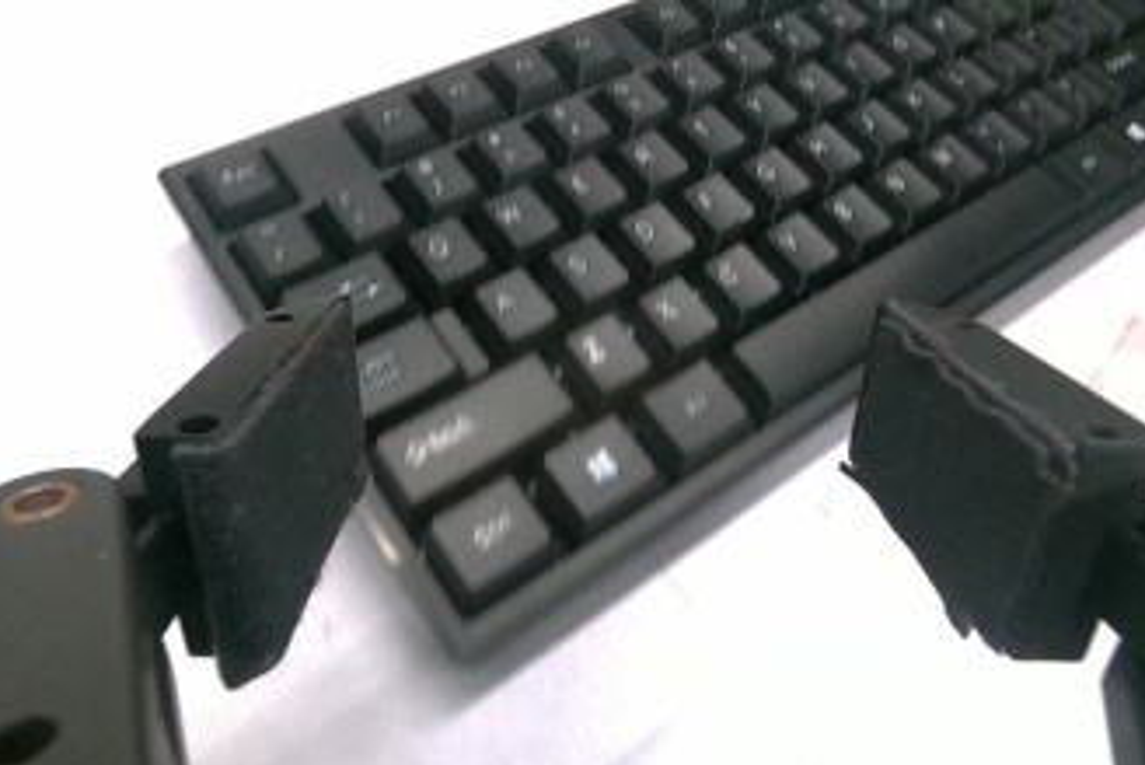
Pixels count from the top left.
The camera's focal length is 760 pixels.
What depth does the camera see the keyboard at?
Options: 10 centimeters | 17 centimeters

17 centimeters

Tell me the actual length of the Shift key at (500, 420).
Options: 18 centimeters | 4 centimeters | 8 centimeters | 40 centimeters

4 centimeters

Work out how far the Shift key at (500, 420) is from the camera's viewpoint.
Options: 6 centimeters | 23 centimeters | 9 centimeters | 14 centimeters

14 centimeters

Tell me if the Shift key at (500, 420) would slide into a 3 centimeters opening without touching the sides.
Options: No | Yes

Yes

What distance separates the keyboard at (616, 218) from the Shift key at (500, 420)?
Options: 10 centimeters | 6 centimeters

6 centimeters

